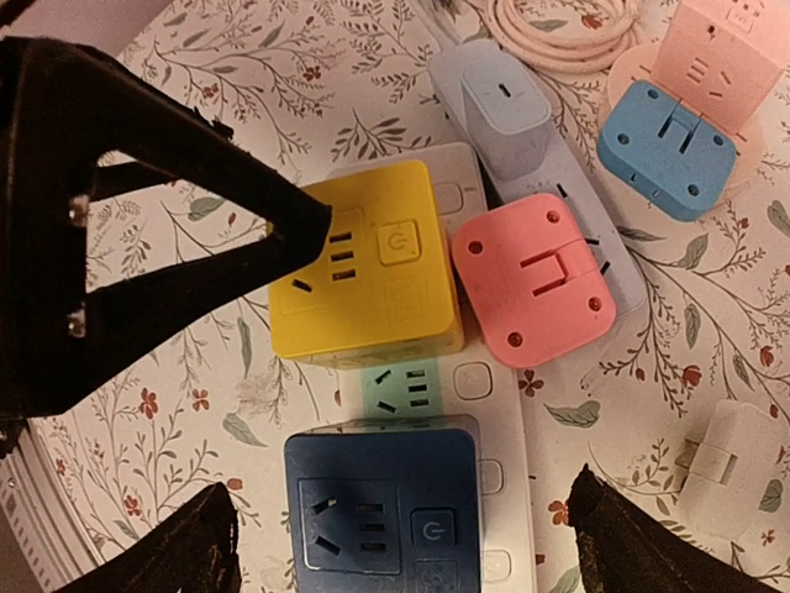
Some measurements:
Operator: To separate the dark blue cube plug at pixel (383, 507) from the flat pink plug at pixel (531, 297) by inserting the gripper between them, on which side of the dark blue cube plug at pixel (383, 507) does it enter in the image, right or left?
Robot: right
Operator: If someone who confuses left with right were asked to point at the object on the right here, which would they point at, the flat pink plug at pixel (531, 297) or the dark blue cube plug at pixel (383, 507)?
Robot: the dark blue cube plug
